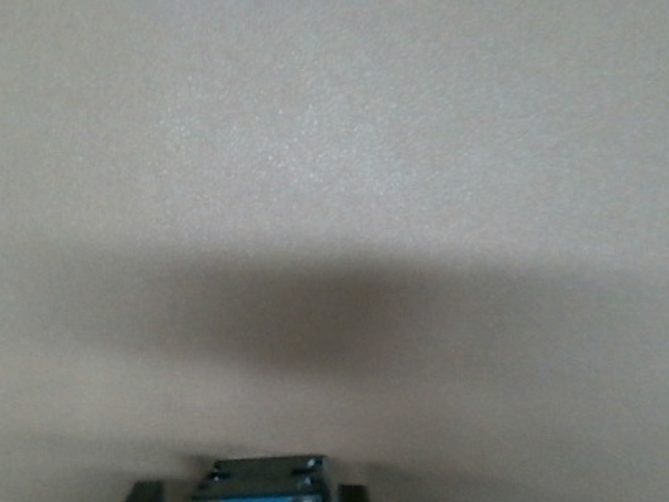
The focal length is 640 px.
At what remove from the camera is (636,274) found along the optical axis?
177 millimetres

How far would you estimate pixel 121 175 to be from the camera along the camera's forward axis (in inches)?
6.98

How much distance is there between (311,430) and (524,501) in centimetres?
6.3

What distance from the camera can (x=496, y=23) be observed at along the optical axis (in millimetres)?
174

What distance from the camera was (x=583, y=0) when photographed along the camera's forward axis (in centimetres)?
17.4

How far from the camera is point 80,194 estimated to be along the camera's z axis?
17.8cm

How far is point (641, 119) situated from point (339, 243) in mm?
86

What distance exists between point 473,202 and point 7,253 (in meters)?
0.132

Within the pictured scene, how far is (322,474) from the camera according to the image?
6.53 inches

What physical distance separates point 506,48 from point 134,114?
0.102m

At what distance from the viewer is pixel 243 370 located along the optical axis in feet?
0.587

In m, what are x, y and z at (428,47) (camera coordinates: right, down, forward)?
(0.025, -0.054, 0.175)

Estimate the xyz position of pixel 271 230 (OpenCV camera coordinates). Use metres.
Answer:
(-0.018, -0.006, 0.177)

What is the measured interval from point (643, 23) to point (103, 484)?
196 mm

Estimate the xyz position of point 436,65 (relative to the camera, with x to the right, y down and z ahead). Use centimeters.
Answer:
(2.7, -4.9, 17.5)

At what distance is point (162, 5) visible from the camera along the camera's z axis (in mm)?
175

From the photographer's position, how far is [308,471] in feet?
0.551
